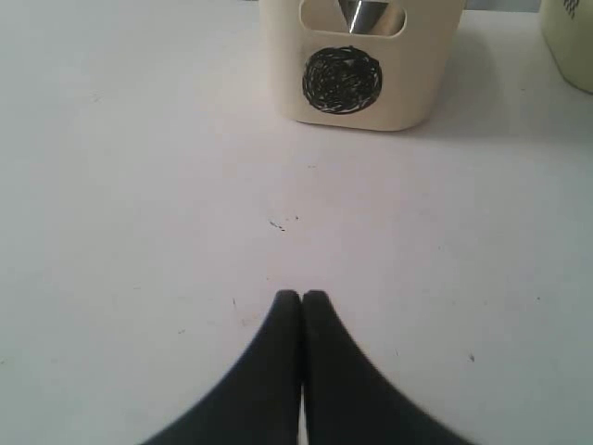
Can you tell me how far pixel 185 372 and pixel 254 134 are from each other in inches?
9.17

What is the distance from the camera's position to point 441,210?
0.348 m

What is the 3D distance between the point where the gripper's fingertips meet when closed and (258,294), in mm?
171

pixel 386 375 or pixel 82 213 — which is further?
pixel 82 213

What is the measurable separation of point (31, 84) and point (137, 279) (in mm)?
311

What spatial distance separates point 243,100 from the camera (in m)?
0.467

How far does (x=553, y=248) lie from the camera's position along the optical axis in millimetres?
320

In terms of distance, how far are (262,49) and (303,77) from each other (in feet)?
0.635

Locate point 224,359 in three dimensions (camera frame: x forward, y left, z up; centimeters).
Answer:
(25.3, 3.9, -8.7)

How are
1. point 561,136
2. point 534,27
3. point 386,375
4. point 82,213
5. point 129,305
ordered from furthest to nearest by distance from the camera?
point 534,27, point 561,136, point 82,213, point 129,305, point 386,375

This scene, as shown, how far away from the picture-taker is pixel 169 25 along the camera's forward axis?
609mm

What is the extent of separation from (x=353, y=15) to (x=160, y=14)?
349 mm

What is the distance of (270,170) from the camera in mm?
383

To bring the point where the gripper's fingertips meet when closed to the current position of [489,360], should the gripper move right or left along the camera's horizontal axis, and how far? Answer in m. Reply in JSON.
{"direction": "right", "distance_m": 0.107}

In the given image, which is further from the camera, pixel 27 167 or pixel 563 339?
pixel 27 167

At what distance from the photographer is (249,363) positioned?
81 millimetres

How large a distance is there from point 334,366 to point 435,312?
21.7 cm

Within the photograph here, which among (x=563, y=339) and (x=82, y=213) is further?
(x=82, y=213)

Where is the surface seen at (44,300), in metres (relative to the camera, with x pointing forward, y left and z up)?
(0.282, 0.153, -0.060)

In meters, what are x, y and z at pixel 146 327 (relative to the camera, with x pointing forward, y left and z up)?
(0.268, 0.086, -0.073)

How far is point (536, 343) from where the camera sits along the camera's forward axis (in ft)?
0.867

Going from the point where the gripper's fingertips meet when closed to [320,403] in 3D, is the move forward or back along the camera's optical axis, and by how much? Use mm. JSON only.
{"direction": "back", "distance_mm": 50}

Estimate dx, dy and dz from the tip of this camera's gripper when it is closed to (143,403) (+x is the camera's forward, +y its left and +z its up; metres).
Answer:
(0.115, 0.079, -0.071)

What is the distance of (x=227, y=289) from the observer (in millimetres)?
289

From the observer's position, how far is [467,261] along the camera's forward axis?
0.310 meters

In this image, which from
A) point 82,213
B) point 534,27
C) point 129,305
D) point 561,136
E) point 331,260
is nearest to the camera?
point 129,305

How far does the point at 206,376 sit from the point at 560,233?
264 millimetres
